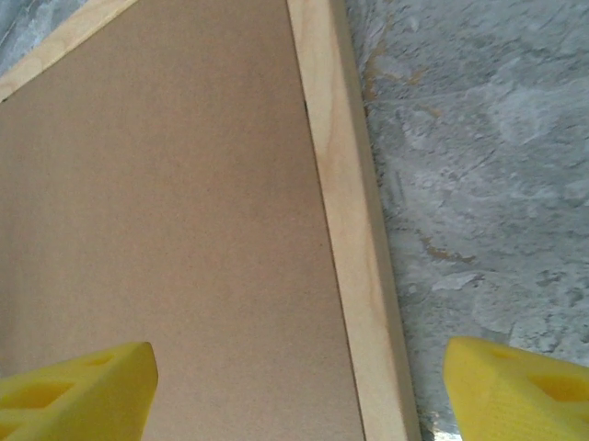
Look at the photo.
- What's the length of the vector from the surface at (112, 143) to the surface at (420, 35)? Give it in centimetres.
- 15.9 cm
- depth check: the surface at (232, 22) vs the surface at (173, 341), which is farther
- the surface at (173, 341)
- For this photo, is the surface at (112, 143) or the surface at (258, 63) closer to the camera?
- the surface at (258, 63)
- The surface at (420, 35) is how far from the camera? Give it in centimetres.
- 11.7 cm
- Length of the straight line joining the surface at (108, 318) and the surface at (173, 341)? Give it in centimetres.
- 5.7 cm
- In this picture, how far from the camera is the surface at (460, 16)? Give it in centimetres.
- 11.0 cm
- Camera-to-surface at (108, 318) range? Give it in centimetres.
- 20.9 cm
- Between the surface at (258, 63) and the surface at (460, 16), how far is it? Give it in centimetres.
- 7.2 cm
